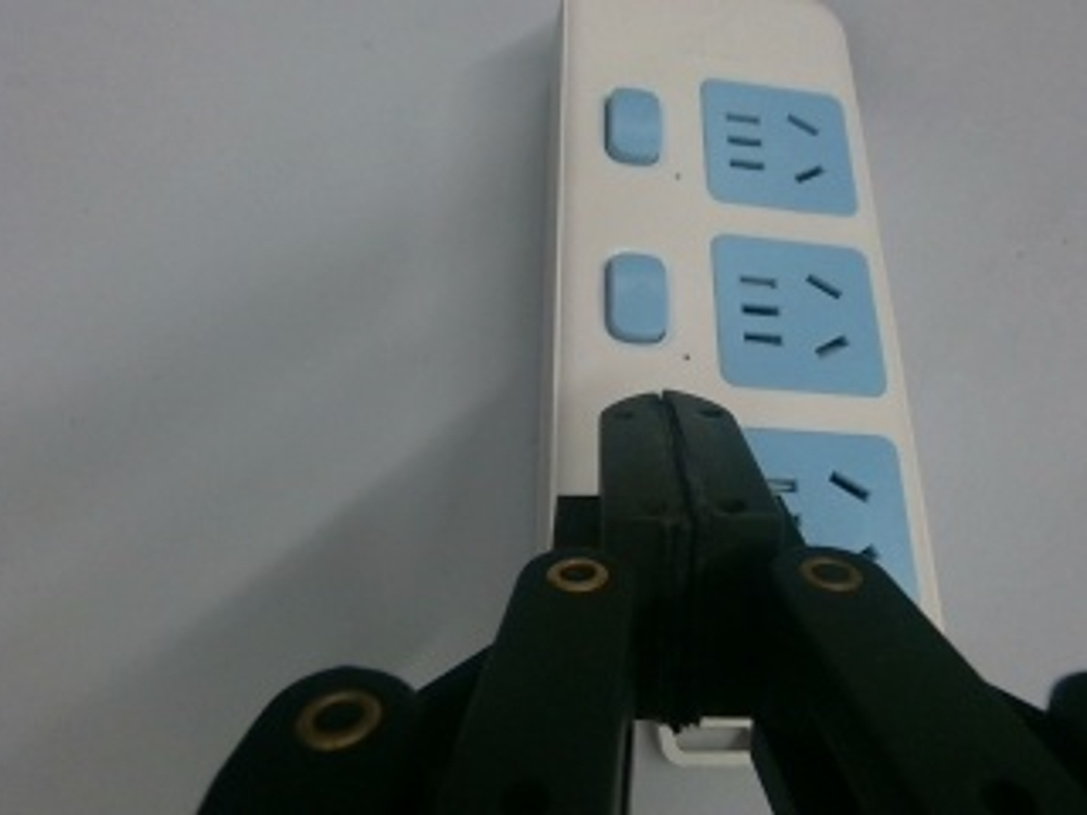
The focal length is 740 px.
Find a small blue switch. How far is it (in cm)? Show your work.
Pixel: (636, 300)
Edge pixels: (606, 298), (667, 298)
Apparent span = 667 − 606 = 61 px
True span ≈ 1.2 cm
Distance from the camera = focal length × true span ÷ apparent span = 740 × 1.2 ÷ 61 = 14.6 cm
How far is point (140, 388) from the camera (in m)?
0.152
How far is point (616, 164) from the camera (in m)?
0.155
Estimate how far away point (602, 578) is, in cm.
7.2
